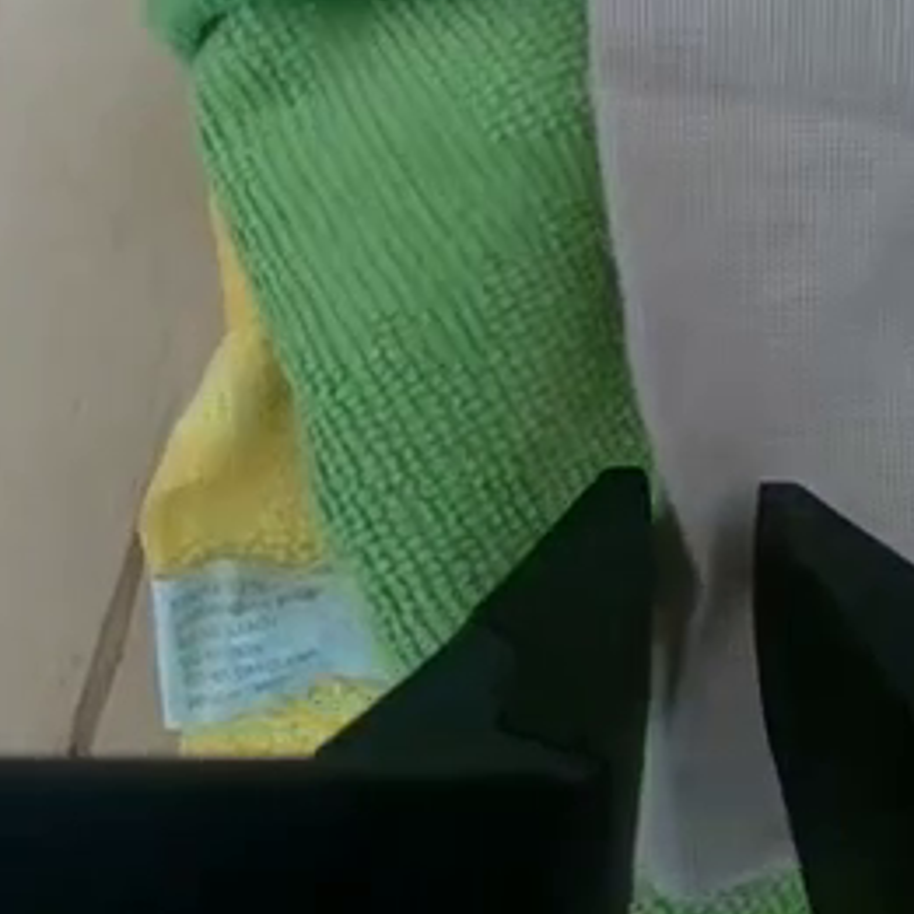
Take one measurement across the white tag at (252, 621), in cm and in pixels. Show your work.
Actual span ≈ 1.8 cm
Opposite edges: (236, 564), (274, 699)
Apparent span = √((274 - 236)² + (699 - 564)²) = 140 px
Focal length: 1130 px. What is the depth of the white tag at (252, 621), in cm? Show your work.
Depth = focal length × actual span / apparent span = 1130 × 1.8 / 140 = 14.5 cm
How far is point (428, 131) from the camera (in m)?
0.115
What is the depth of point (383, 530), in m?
0.113
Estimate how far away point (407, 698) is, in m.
0.063
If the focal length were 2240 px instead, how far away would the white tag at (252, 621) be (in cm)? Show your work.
Depth = focal length × actual span / apparent span = 2240 × 1.8 / 140 = 28.8 cm
